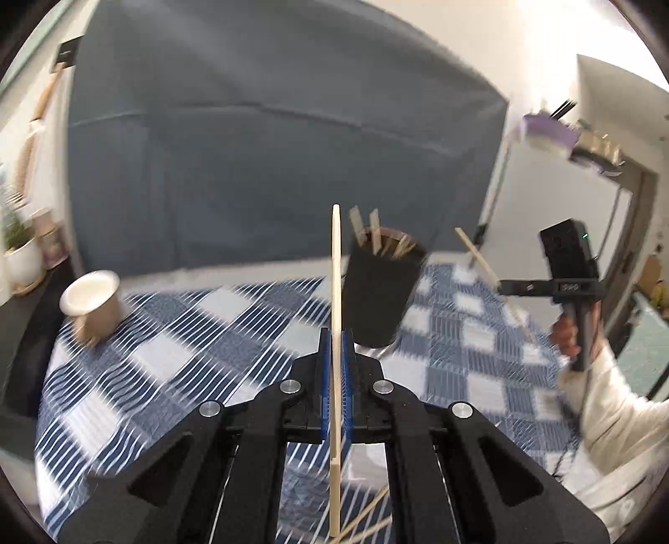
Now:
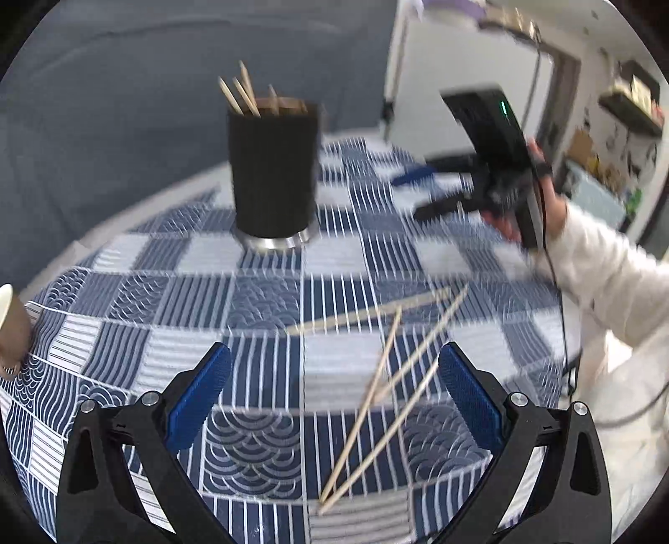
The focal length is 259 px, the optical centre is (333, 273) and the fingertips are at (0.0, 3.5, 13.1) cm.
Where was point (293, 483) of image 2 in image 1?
[313, 521]
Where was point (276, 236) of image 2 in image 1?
[363, 344]
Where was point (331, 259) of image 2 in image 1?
[397, 377]
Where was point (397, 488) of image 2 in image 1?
out of view
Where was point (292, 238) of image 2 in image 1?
[374, 350]
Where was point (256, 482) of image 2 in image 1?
[290, 512]
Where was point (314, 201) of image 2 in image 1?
[401, 327]
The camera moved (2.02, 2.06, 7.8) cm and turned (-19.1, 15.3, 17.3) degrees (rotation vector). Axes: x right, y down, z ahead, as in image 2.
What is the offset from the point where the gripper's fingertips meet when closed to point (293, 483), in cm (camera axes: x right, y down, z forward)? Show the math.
In image 1: (313, 521)
Lens distortion: too large to triangulate
Depth ≈ 13.1 cm
Right of the camera ≈ -2.7 cm
Down from the camera ≈ 14.3 cm
From the fingertips = (right, down, depth) - fingertips = (-2.7, 14.3, 13.1) - (0.0, 3.5, 13.1) = (-2.7, 10.8, 0.0) cm
Between the fingers? no
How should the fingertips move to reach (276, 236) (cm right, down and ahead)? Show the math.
In image 1: (363, 344)
Lens distortion: too large to triangulate
Depth ≈ 28.8 cm
Right of the camera ≈ -6.5 cm
Down from the camera ≈ -4.2 cm
From the fingertips = (right, down, depth) - fingertips = (-6.5, -4.2, 28.8) - (0.0, 3.5, 13.1) = (-6.5, -7.7, 15.7) cm
Between the fingers? no
